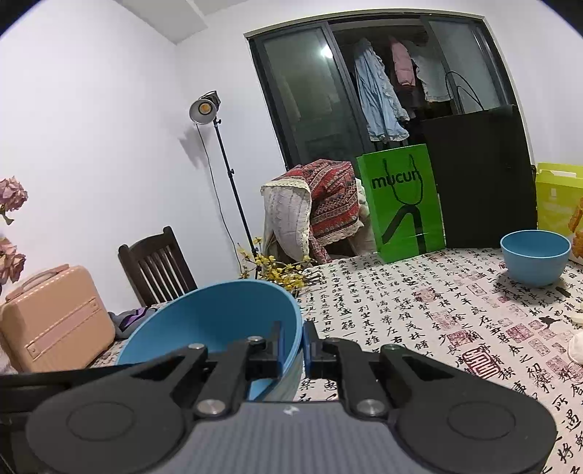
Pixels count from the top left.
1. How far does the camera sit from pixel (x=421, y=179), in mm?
597 mm.
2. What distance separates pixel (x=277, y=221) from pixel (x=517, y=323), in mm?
1076 mm.
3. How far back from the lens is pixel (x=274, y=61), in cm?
183.8 cm.
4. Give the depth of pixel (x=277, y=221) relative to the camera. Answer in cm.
124.8 cm.
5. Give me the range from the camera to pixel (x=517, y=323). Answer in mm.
294 mm.
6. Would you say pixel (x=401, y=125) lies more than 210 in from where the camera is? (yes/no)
No.
